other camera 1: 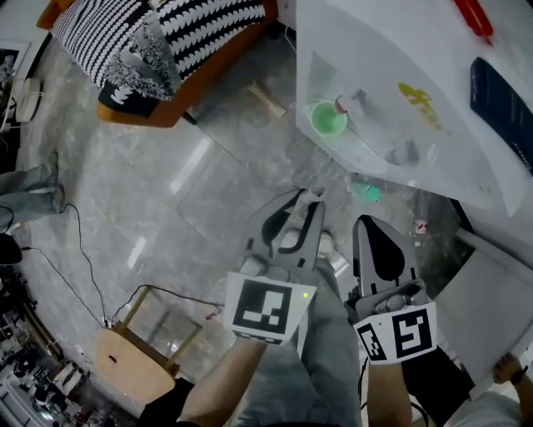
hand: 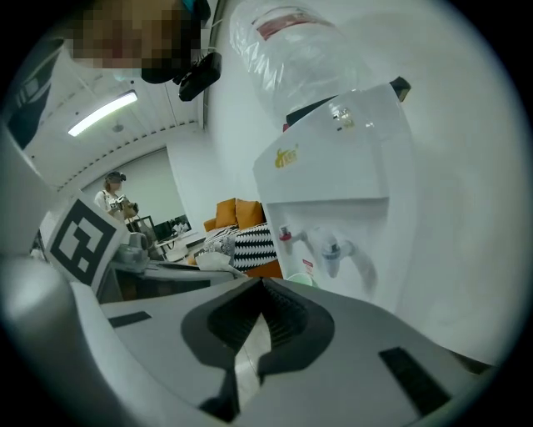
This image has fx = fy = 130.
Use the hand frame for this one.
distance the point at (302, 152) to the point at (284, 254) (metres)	0.25
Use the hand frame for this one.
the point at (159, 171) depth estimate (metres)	2.38
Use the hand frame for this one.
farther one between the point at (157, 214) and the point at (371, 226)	point at (157, 214)
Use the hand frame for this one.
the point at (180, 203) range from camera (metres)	2.65
